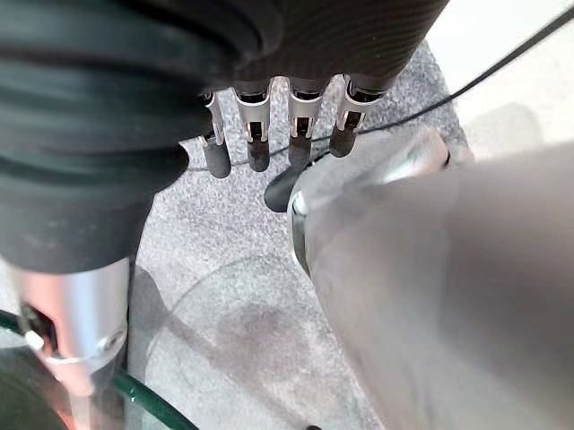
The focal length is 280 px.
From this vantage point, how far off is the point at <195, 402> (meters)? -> The point at <195, 402> lies at roughly 0.74 m from the camera.
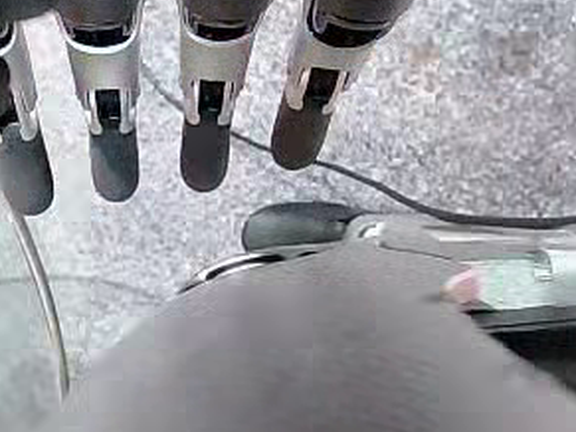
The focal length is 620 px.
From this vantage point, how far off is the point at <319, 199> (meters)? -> The point at <319, 199> lies at roughly 0.70 m from the camera.
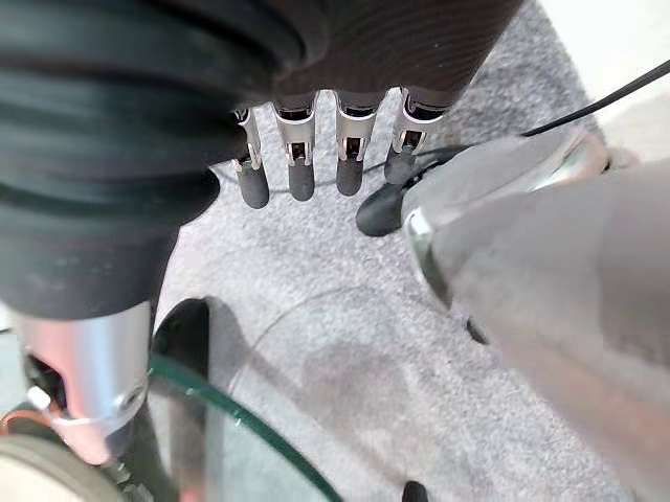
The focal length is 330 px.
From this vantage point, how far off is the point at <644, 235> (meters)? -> The point at <644, 235> lies at roughly 0.09 m from the camera.
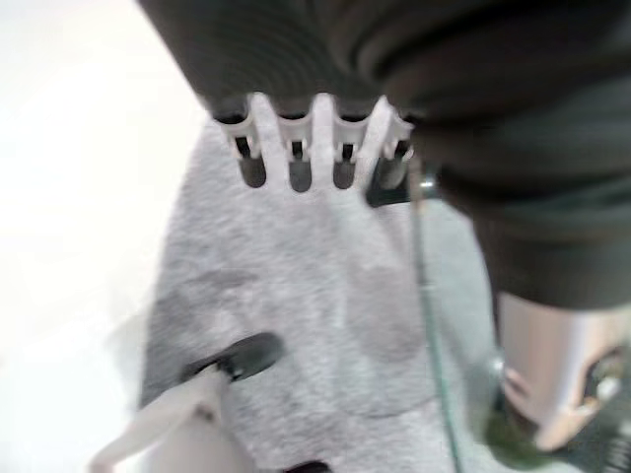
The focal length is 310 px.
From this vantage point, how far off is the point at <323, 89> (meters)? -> The point at <323, 89> lies at roughly 0.08 m from the camera.
